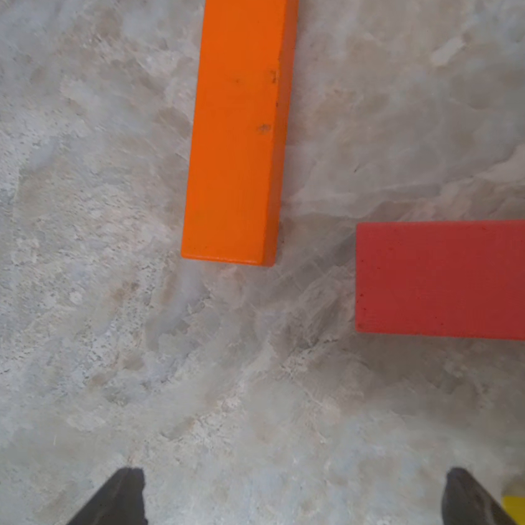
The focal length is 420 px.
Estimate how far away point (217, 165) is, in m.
0.139
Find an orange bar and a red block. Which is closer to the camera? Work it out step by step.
Orange bar: pixel (250, 15), depth ~ 13.9 cm
Red block: pixel (503, 278), depth ~ 11.4 cm
Compare the depths: 11.4 < 13.9
Closer: red block
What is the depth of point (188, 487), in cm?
15.0
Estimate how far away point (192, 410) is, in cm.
15.1
